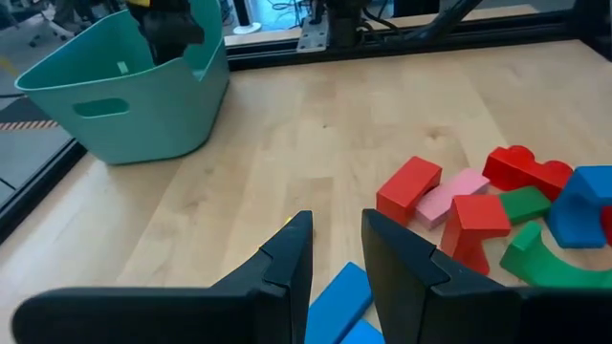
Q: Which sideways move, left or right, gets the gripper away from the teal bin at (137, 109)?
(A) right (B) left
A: (A) right
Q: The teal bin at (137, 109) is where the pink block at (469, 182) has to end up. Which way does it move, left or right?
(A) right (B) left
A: (B) left
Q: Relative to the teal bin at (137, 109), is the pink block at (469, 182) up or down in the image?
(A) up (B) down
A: (B) down
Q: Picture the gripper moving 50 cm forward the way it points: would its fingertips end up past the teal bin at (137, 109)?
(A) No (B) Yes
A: (B) Yes
